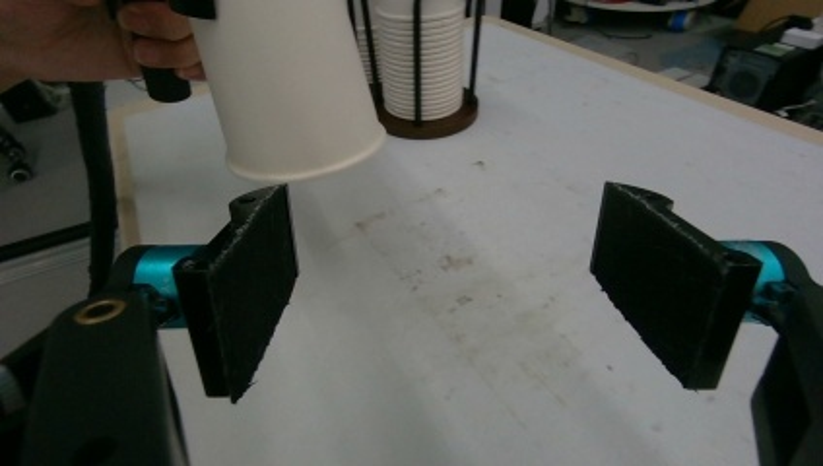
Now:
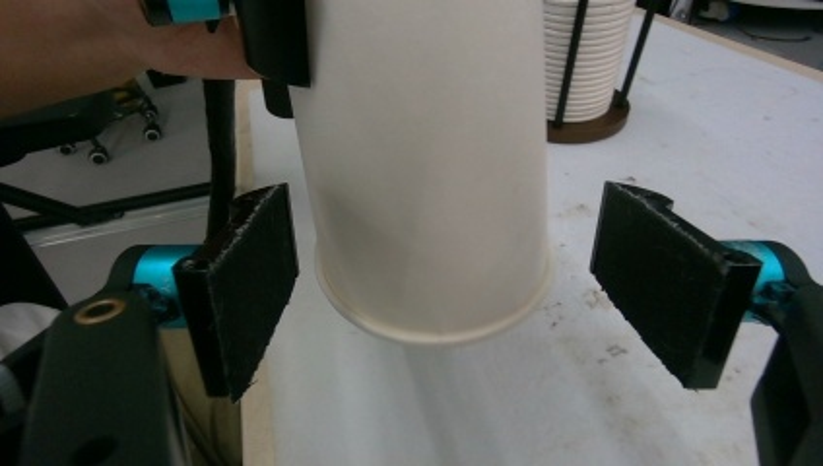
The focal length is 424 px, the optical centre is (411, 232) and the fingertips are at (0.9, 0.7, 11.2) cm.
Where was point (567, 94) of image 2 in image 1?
[420, 96]
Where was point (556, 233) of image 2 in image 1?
[417, 215]
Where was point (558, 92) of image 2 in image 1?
[412, 94]
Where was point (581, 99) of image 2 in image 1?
[434, 100]
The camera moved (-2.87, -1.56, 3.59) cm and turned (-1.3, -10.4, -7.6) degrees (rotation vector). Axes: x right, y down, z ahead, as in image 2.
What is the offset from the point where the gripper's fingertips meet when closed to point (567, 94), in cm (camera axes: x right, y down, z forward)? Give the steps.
In image 1: (420, 96)
Lens distortion: small
Without the rotation = (420, 96) rotated by (1.3, 10.4, 7.6) degrees = (518, 89)
Parallax in x = 518 - 567 = -49 px
Pixels from centre = 518 - 411 = 107 px
Depth = (focal length * move right - pixels from centre * move ahead) / parallax = (424 * (-2.87) - 107 * 3.59) / (-49) = (-1216.88 - 384.13) / (-49) = -1601.01 / (-49) = 32.7 cm
Right of the camera ≈ 12.2 cm
Down from the camera ≈ -10.8 cm
Offset = (right, down, depth) - fingertips = (12.2, -10.8, 32.7) - (0.9, 0.7, 11.2) = (11.3, -11.5, 21.5) cm
If I closed now, would that point be between the fingertips? no
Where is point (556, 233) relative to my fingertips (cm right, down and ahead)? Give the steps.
In image 1: (417, 215)
Lens distortion: small
Without the rotation = (417, 215) rotated by (1.3, 10.4, 7.6) degrees = (498, 211)
Parallax in x = 498 - 556 = -58 px
Pixels from centre = 498 - 411 = 87 px
Depth = (focal length * move right - pixels from centre * move ahead) / parallax = (424 * (-2.87) - 87 * 3.59) / (-58) = (-1216.88 - 312.33) / (-58) = -1529.21 / (-58) = 26.4 cm
Right of the camera = (x - centre x) * depth / focal length = (556 - 411) * 26.4 / 424 = 9.0 cm
Down from the camera = (y - centre y) * depth / focal length = (233 - 232) * 26.4 / 424 = 0.1 cm
Offset = (right, down, depth) - fingertips = (9.0, 0.1, 26.4) - (0.9, 0.7, 11.2) = (8.1, -0.6, 15.2) cm
If I closed now, would that point be between the fingertips? no
